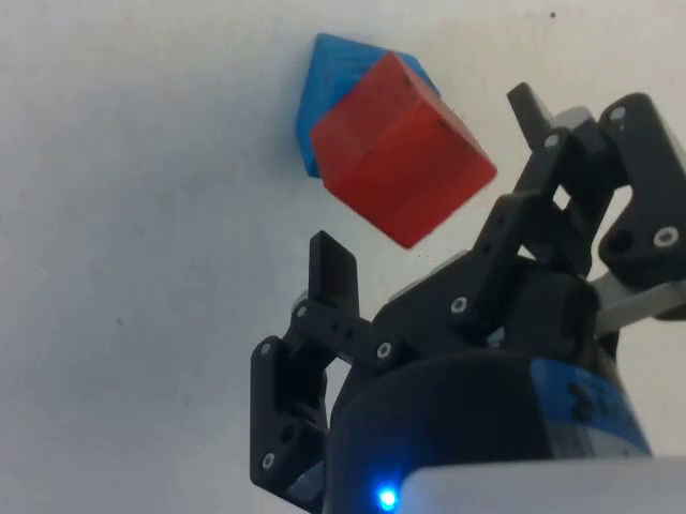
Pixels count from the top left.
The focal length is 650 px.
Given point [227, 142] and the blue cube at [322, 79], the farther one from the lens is point [227, 142].
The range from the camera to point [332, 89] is 267 millimetres.
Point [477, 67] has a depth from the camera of 325 millimetres.
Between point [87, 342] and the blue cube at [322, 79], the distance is 223 millimetres.
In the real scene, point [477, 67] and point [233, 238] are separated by 158 millimetres, point to point.
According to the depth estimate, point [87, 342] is 396 millimetres from the camera.
